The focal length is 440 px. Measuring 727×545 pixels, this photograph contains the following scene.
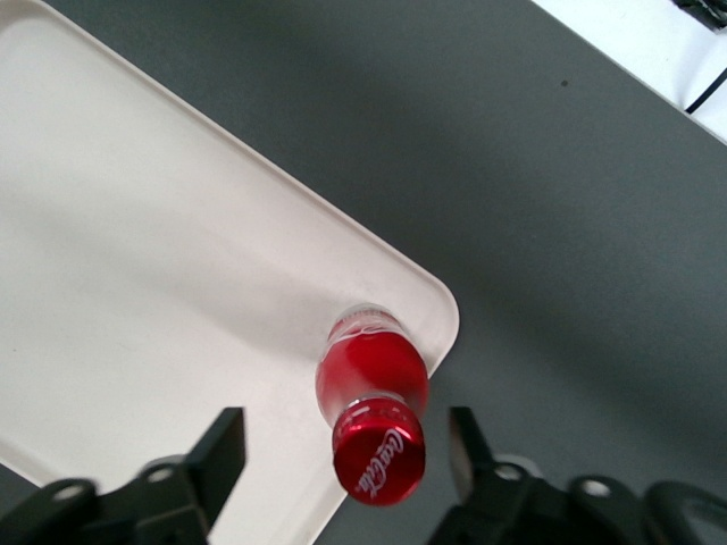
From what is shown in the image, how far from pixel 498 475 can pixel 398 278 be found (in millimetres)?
223

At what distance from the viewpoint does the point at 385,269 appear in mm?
317

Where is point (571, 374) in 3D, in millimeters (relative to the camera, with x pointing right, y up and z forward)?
(154, -77, 331)

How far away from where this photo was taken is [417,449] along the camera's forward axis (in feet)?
0.419

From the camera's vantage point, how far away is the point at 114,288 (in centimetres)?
30.4

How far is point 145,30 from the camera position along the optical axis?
30.3 centimetres

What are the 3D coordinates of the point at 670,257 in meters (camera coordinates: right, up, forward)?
(0.233, 0.012, 0.334)

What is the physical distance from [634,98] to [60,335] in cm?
45.3

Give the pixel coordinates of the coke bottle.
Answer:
[374, 385]

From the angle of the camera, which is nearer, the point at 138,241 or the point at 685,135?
the point at 138,241

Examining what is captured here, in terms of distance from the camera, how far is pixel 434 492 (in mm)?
325

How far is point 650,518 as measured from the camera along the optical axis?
85mm

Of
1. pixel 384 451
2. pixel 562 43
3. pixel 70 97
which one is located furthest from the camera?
pixel 562 43

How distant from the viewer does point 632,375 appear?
33.4cm

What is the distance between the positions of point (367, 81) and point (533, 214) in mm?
156

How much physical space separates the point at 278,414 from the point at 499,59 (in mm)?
306

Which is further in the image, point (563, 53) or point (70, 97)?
point (563, 53)

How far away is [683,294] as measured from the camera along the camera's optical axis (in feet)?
1.101
